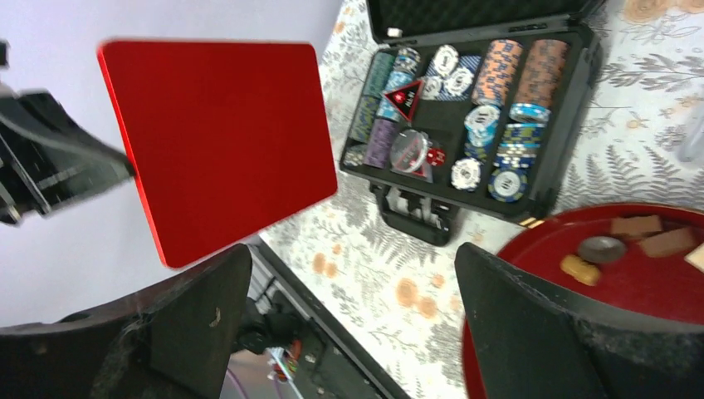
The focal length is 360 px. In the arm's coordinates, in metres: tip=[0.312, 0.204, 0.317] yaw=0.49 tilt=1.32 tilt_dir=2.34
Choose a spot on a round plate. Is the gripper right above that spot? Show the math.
Round plate: at (641, 280)
Going straight down, the gripper lands at: (590, 289)
Offset right in the image ≈ 0.042 m
Offset up in the image ≈ 0.005 m
Image right, in the arm's axes = (cos(yaw), sin(yaw)) = (cos(0.49), sin(0.49)) = (0.882, 0.471)
Image up, in the arm's axes = (-sin(yaw), cos(yaw)) = (-0.471, 0.882)
Move = offset right × image right + offset up × image up = 0.042 × (0.882, 0.471) + 0.005 × (-0.471, 0.882) = (0.035, 0.024) m
New position = tip + move = (0.312, 0.204) + (0.035, 0.024) = (0.347, 0.228) m
Distance to move = √(0.035² + 0.024²) = 0.042 m
Lined up (within 0.02 m)? 0.042 ≥ 0.02, so no
